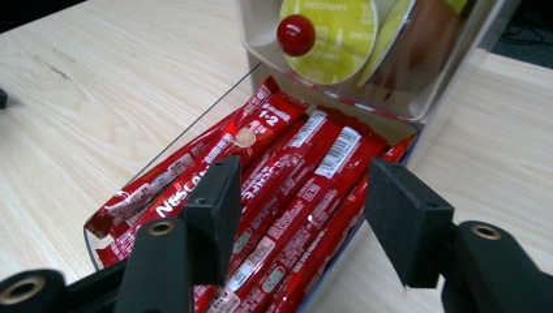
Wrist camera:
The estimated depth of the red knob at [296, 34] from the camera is 0.121 meters.
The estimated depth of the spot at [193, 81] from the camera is 0.335 meters.
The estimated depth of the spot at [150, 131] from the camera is 0.286 meters.
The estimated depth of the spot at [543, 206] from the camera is 0.216 meters.
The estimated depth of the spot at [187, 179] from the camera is 0.158 meters.
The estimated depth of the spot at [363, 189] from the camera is 0.144 meters.
